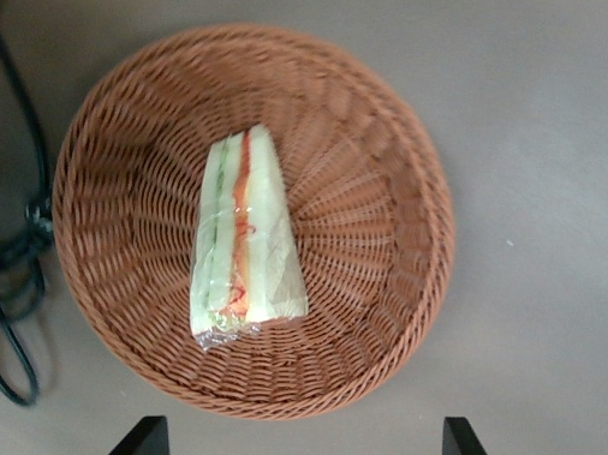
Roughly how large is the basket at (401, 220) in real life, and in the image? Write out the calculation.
True size: about 28.8 cm
Edges: (54, 191), (453, 252)
Size in pixels = sqrt((453 - 54)^2 + (252 - 191)^2) = 404 px
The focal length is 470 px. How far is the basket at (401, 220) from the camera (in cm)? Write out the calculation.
Depth = focal length * true size / size in pixels = 470 * 28.8 / 404 = 33.5 cm
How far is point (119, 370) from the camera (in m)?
0.437
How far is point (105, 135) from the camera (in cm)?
32.8
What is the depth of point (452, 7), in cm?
32.7
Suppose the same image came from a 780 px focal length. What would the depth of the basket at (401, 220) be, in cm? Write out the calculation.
Depth = focal length * true size / size in pixels = 780 * 28.8 / 404 = 55.6 cm
